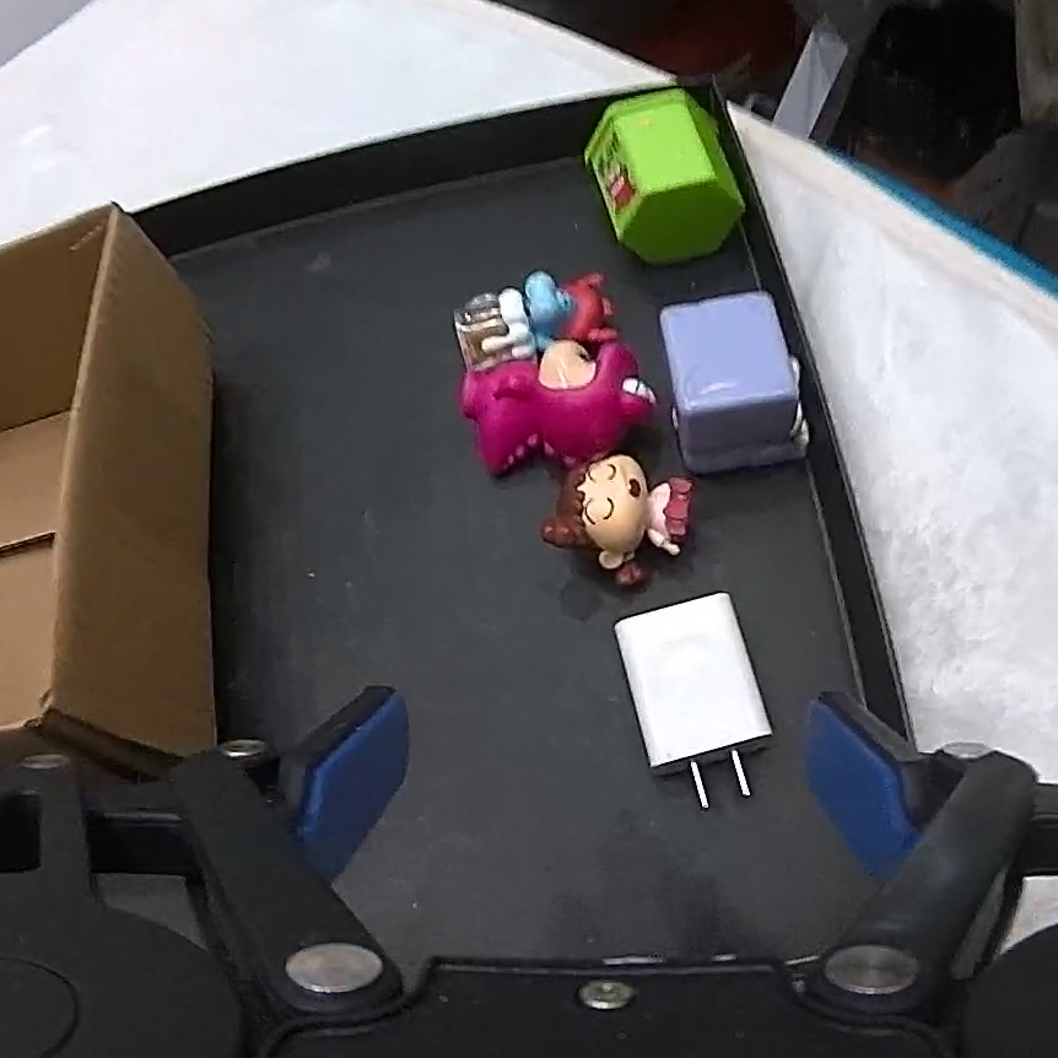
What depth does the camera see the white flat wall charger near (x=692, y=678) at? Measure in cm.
25.0 centimeters

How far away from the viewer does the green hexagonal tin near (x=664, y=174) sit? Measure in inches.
12.4 inches

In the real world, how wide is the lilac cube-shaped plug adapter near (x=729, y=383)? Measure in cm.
3.9 centimeters

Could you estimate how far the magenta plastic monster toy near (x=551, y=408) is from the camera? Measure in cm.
29.1 centimeters

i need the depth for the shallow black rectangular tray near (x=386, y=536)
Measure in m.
0.306 meters

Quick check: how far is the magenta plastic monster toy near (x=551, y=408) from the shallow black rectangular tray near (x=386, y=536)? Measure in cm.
7.3 centimeters

